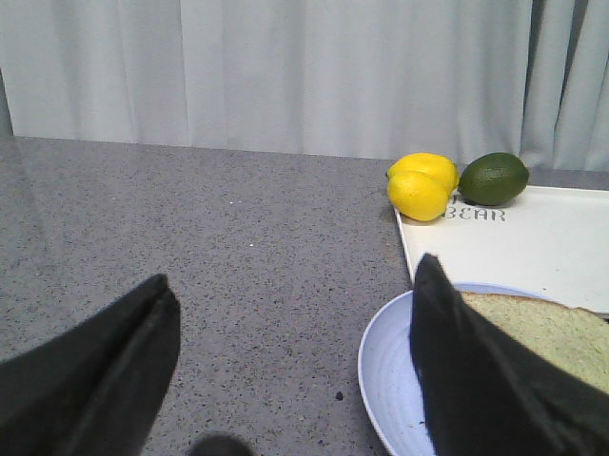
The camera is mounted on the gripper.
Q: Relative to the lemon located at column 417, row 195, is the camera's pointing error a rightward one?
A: no
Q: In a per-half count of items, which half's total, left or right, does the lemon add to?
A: right
